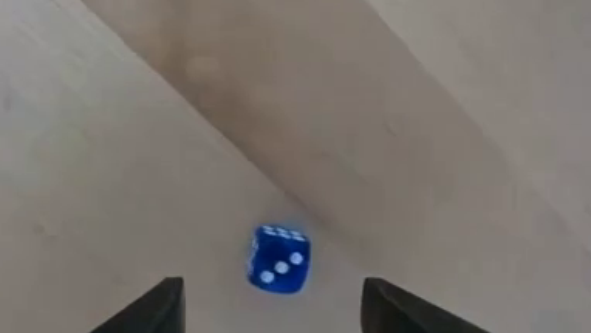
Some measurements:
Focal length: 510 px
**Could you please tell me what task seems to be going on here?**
The gripper seems to be approaching a small blue die, probably to pick it up.

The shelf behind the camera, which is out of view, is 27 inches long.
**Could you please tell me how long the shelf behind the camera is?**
The shelf behind the camera is 27 inches long.

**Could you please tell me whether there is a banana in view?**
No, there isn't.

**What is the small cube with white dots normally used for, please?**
Rolling numbers in games

